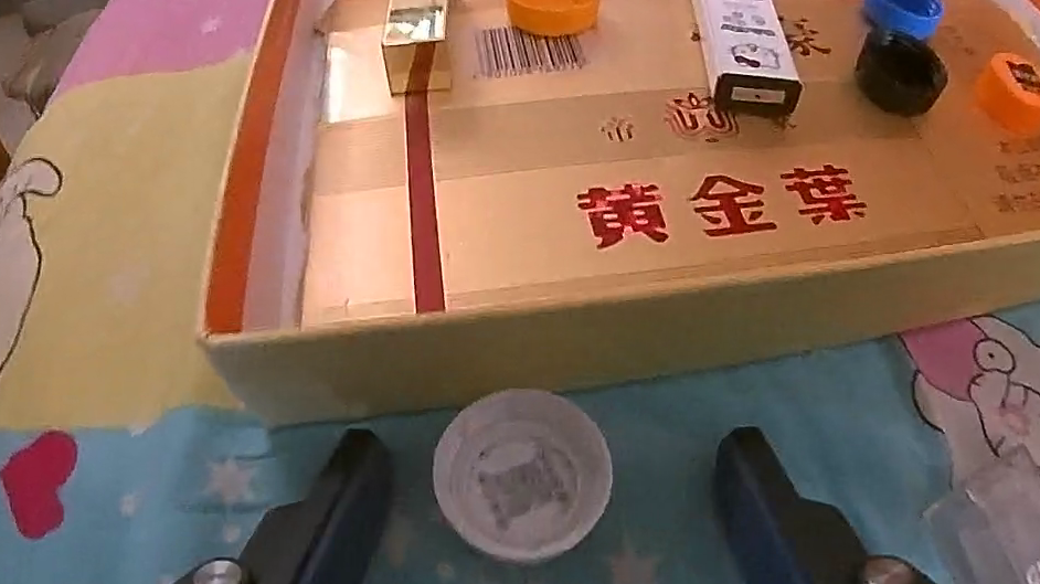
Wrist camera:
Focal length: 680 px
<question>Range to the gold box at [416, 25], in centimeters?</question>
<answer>The camera is 17.7 centimeters from the gold box at [416, 25].</answer>
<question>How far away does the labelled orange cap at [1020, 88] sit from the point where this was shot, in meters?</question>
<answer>About 0.187 meters.</answer>
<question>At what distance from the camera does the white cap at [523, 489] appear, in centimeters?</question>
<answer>I'd estimate 11.3 centimeters.</answer>
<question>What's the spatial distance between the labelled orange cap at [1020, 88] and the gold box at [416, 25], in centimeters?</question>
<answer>Around 19.7 centimeters, point to point.</answer>
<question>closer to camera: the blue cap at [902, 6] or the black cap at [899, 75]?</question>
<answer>The black cap is nearer the lens.</answer>
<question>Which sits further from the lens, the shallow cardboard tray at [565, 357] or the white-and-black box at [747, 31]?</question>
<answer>The white-and-black box, I'd say.</answer>
